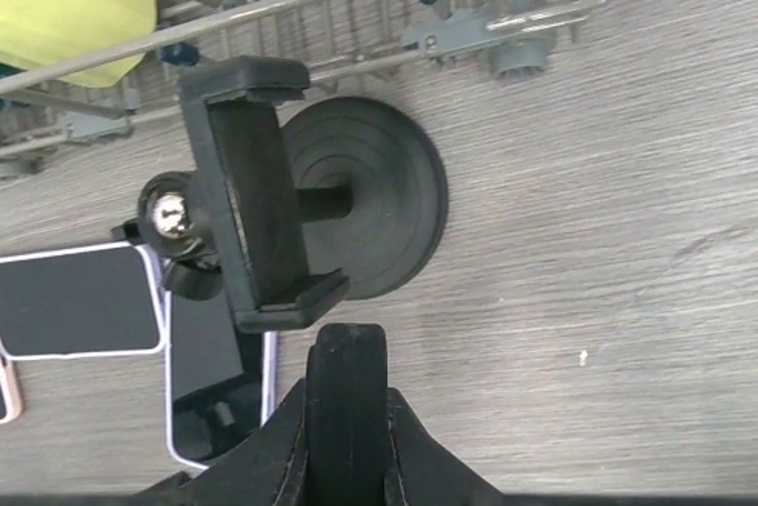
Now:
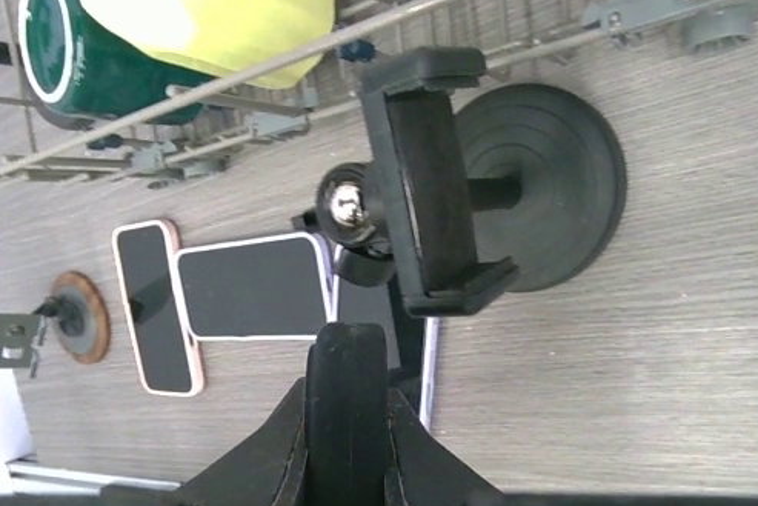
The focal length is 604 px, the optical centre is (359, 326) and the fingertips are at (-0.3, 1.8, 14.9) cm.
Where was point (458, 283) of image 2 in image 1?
[290, 297]
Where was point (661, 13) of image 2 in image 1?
[472, 40]
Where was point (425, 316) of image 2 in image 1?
[259, 330]
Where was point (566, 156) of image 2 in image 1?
[392, 168]
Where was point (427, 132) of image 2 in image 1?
[252, 144]
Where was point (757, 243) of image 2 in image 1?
[559, 252]
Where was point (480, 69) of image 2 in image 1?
[305, 83]
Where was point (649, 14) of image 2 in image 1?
[461, 40]
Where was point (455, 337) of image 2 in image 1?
[294, 346]
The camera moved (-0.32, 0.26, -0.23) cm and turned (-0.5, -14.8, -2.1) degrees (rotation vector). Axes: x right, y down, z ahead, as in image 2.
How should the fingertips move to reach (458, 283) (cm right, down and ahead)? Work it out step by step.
Same point in image 1: (290, 297)
Lens distortion: small
Without the rotation = (290, 297) rotated by (0.5, 14.8, 2.1) degrees = (448, 292)
Disparity in x = 448 - 458 = -10 px
Pixels from centre = 448 - 359 = 89 px
Depth = (focal length × move right - pixels from centre × move ahead) / disparity = (604 × (-0.32) - 89 × (-0.23)) / (-10) = (-193.28 - (-20.47)) / (-10) = -172.81 / (-10) = 17.3 cm
Right of the camera = (x - centre x) × depth / focal length = (458 - 359) × 17.3 / 604 = 2.8 cm
Down from the camera = (y - centre y) × depth / focal length = (283 - 326) × 17.3 / 604 = -1.2 cm
From the fingertips = (right, down, depth) - fingertips = (2.8, -1.2, 17.3) - (-0.3, 1.8, 14.9) = (3.1, -3.0, 2.4) cm
Between the fingers? no
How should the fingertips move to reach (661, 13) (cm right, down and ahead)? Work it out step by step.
Same point in image 1: (472, 40)
Lens distortion: small
Without the rotation = (472, 40) rotated by (0.5, 14.8, 2.1) degrees = (659, 15)
Disparity in x = 659 - 661 = -2 px, too small to triangulate
Depth by eye ≈ 20.9 cm
Right of the camera ≈ 10.6 cm
Down from the camera ≈ -11.0 cm
From the fingertips = (right, down, depth) - fingertips = (10.6, -11.0, 20.9) - (-0.3, 1.8, 14.9) = (10.9, -12.8, 6.0) cm
Between the fingers? no
